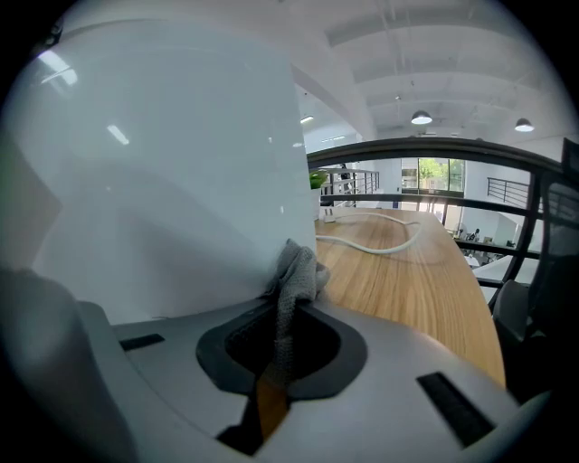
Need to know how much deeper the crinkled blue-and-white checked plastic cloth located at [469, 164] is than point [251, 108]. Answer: No crinkled blue-and-white checked plastic cloth in this image.
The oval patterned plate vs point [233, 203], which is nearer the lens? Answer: Can't see any oval patterned plate.
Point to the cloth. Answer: [294, 272]
